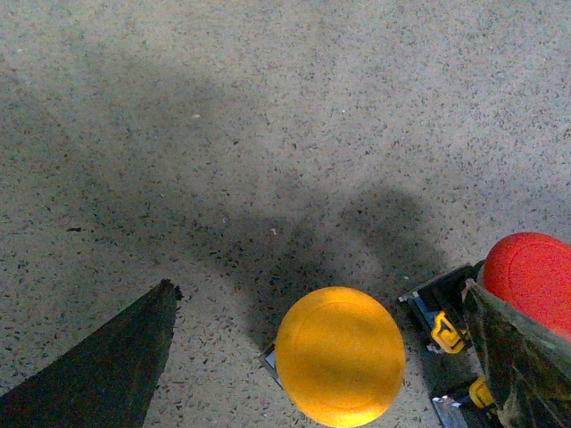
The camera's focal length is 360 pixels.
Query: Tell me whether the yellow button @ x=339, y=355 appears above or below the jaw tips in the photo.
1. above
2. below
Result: 2
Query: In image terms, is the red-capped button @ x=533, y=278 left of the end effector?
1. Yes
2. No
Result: 2
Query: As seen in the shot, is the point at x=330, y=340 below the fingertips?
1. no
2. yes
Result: 2
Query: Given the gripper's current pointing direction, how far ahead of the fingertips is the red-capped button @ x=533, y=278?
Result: 0.8 cm.
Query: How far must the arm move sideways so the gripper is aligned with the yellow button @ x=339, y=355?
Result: Right 0.6 cm.
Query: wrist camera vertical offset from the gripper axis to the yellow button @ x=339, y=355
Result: Down 1.2 cm.
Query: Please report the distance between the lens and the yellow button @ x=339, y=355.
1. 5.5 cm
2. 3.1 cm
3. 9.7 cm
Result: 3
